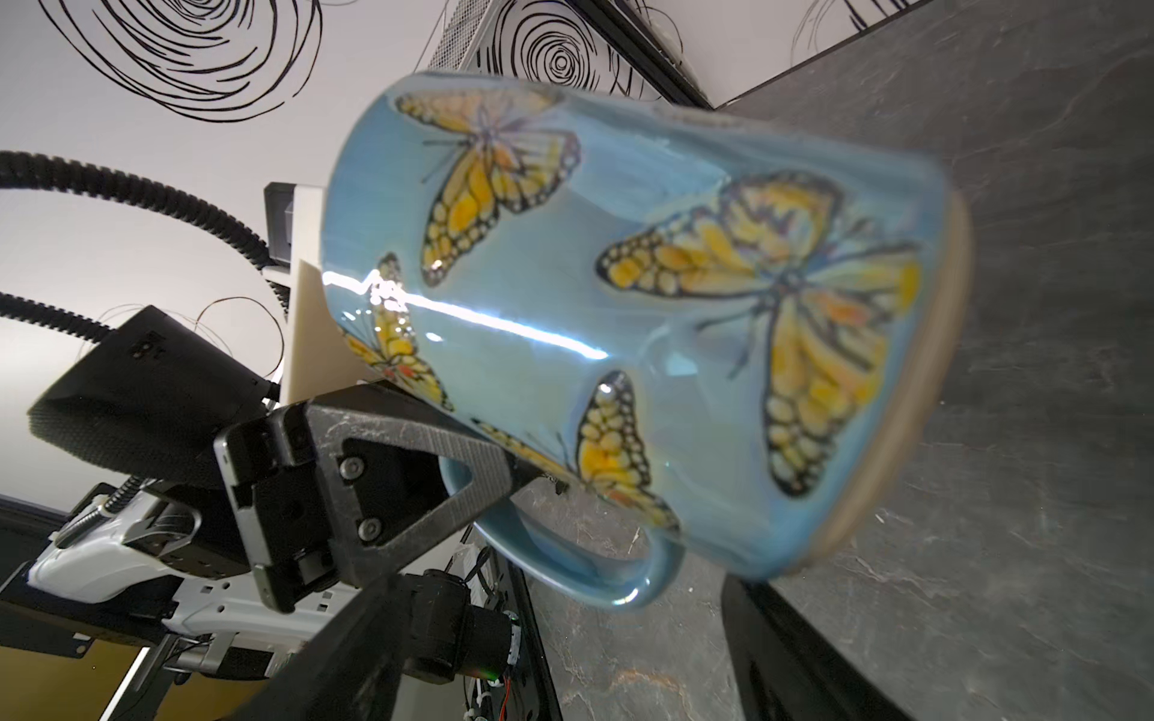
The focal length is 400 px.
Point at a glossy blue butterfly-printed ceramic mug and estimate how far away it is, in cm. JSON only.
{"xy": [667, 291], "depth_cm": 6.3}
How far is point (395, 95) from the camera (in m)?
0.089
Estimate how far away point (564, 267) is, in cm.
6.9
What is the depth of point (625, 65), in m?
0.684
